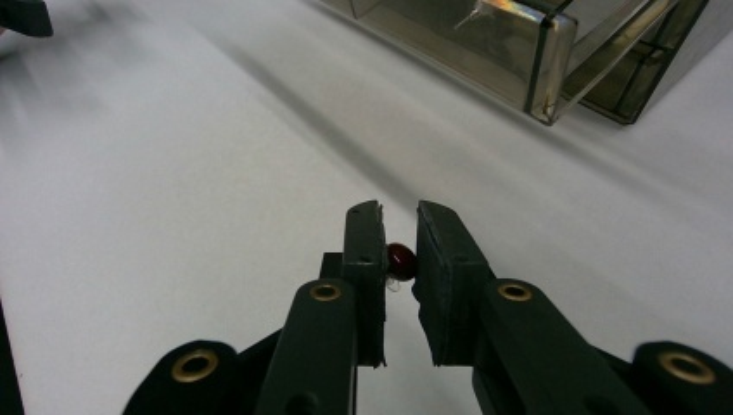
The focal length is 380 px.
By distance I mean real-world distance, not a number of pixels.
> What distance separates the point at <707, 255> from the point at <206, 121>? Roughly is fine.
about 246 mm
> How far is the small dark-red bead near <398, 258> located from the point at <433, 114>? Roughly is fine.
about 130 mm
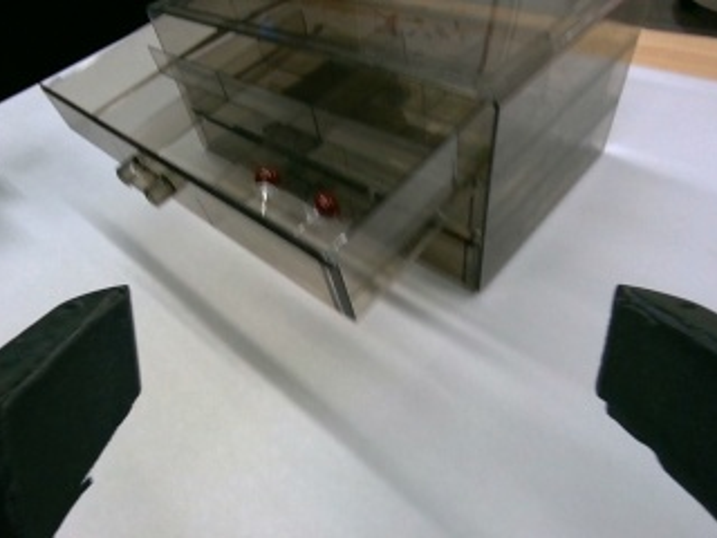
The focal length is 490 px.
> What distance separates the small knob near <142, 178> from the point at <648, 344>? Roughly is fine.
about 192 mm
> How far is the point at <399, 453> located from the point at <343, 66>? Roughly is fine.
about 162 mm
